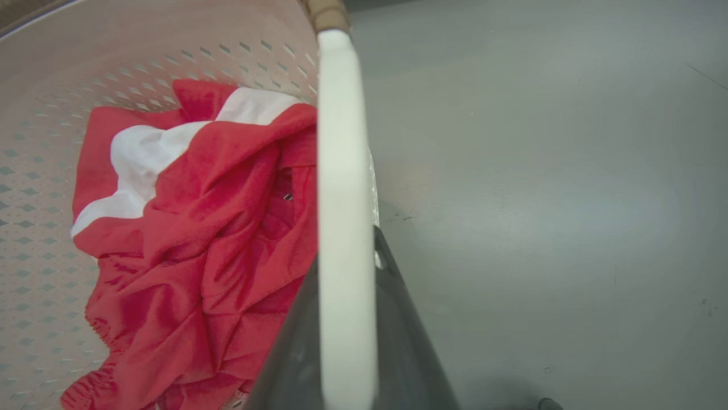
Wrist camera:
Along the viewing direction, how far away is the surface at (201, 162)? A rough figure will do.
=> about 15 centimeters
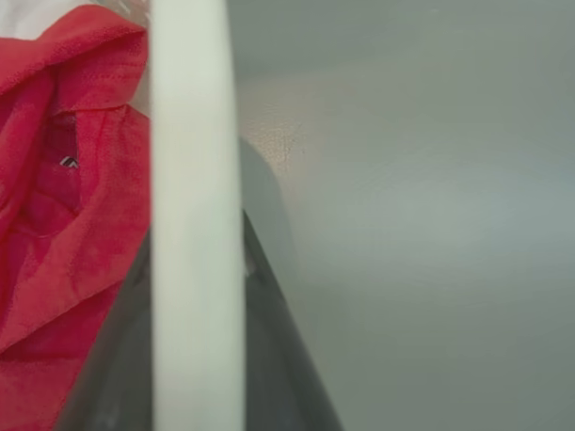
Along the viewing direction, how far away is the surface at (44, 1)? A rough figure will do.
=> about 15 centimeters
